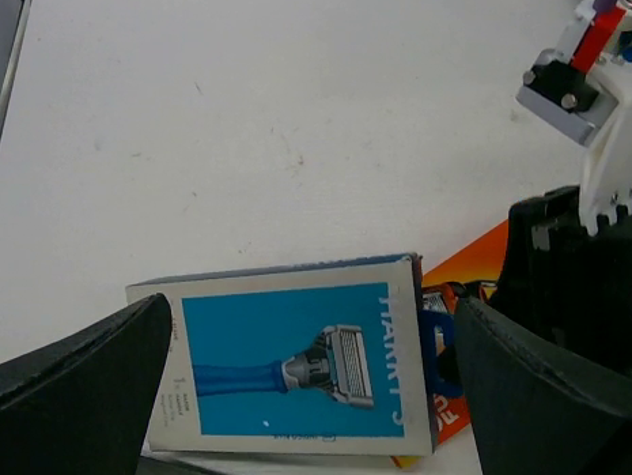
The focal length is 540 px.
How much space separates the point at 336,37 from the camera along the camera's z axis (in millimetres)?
520

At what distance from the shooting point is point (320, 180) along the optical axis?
0.458m

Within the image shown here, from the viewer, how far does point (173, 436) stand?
356mm

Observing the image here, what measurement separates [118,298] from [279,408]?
183 mm

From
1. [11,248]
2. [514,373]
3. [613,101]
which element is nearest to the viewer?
[514,373]

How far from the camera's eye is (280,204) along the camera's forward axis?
0.453m

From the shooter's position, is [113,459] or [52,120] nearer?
[113,459]

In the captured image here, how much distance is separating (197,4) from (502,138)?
34.0 cm

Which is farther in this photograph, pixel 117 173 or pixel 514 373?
pixel 117 173

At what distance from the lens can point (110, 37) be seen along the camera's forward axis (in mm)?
555

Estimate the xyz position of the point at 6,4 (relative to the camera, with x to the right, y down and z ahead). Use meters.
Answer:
(-0.353, -0.265, 0.616)

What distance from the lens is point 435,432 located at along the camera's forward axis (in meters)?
0.319

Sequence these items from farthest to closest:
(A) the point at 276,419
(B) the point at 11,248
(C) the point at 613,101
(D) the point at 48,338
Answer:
(B) the point at 11,248
(D) the point at 48,338
(A) the point at 276,419
(C) the point at 613,101

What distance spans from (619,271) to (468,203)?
0.761 ft

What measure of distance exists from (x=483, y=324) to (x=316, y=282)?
0.192m

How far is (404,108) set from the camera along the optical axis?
18.80 inches

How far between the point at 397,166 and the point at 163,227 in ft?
0.673

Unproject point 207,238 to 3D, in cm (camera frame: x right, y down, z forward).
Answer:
(-9.0, 0.1, 44.8)

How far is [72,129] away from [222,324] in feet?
0.954

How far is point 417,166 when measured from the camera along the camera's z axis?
45.2cm

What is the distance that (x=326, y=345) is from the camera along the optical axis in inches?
12.33

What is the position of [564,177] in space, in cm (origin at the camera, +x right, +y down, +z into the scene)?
(20.4, -4.9, 43.2)

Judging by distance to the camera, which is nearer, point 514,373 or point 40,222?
point 514,373
